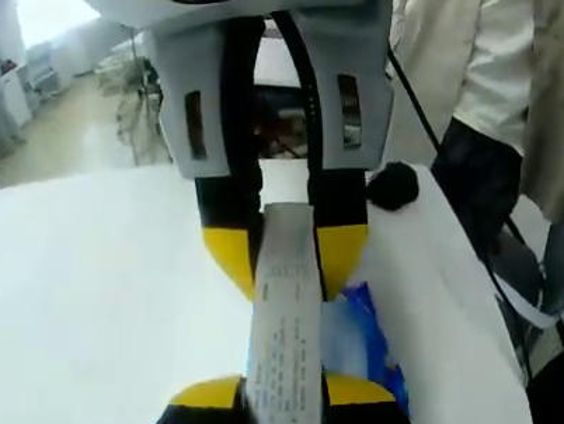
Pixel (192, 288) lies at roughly 277 mm from the camera.
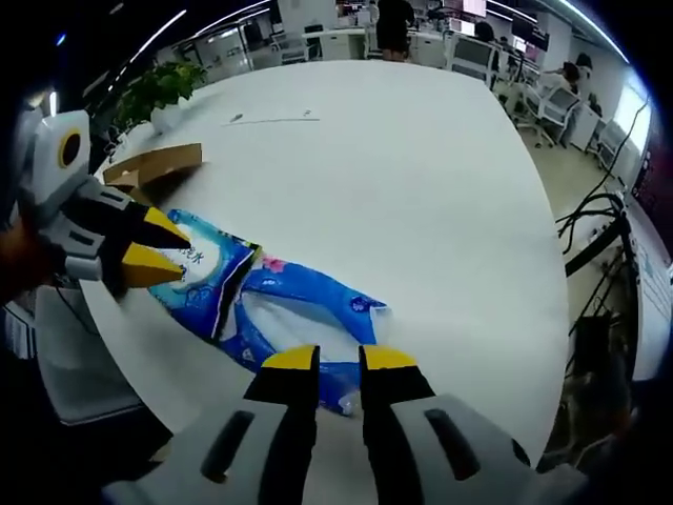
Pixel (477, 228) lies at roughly 225 mm from the camera.
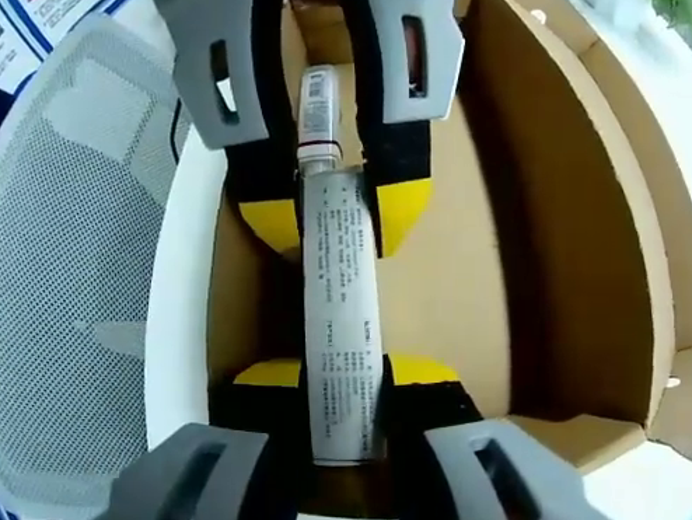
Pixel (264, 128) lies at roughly 79 mm from the camera.
